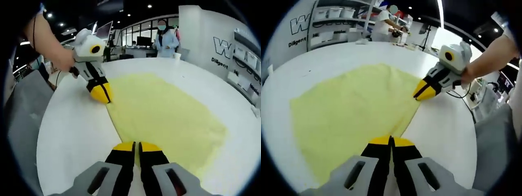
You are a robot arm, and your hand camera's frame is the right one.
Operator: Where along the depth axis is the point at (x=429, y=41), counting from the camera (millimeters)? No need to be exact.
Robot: Approx. 4246 mm
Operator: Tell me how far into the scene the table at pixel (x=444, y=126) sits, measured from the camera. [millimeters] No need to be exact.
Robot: Approx. 164 mm
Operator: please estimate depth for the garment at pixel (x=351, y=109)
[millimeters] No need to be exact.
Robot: Approx. 139 mm
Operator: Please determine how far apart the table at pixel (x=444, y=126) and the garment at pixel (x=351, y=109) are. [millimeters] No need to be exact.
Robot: Approx. 198 mm
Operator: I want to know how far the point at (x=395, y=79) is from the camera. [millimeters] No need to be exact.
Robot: Approx. 254 mm
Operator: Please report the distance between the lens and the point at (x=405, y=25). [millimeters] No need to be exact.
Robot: Approx. 3382 mm
